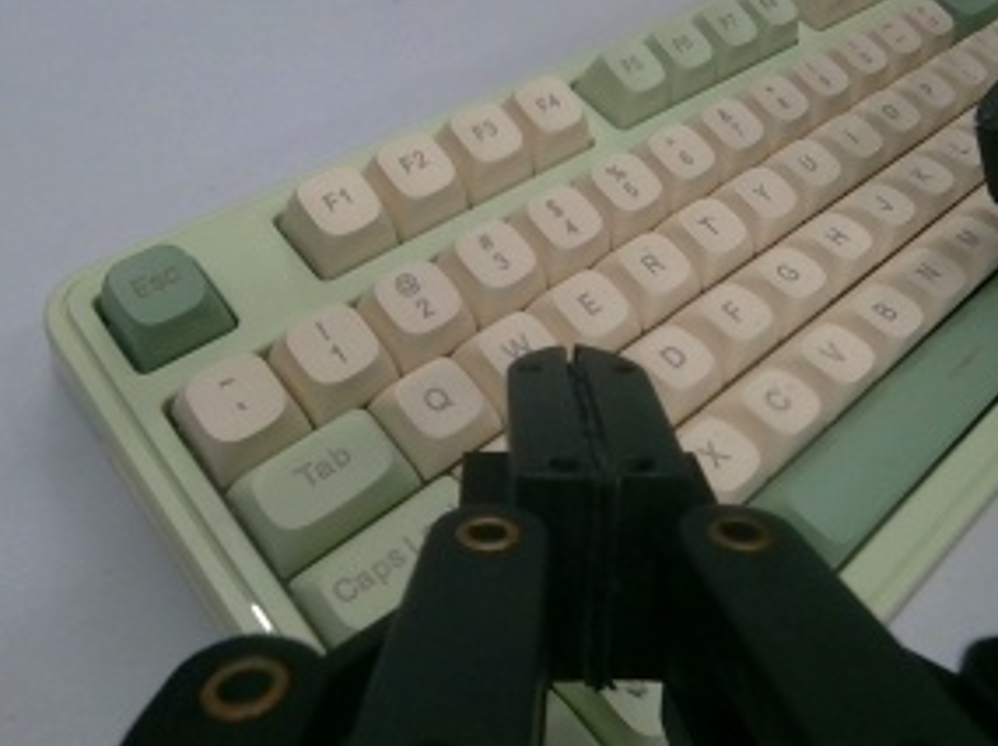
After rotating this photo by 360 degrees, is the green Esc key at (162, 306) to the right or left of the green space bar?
left
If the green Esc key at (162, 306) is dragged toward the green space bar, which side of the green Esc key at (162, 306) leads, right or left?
right
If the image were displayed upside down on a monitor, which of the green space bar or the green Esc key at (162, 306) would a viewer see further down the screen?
the green Esc key
